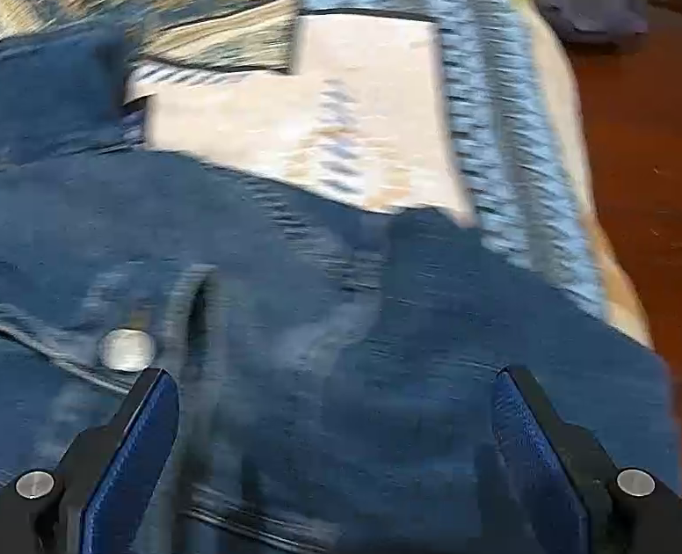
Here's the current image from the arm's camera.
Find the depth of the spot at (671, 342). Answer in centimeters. About 86.2 cm.
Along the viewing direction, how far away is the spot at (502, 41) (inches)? About 13.9 in.
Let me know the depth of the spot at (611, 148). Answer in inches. About 42.0 in.
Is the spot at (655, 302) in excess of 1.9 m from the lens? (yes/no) No.
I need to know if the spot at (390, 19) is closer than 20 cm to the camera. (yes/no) No.
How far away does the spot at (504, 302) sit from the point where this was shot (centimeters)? About 17.6 cm.
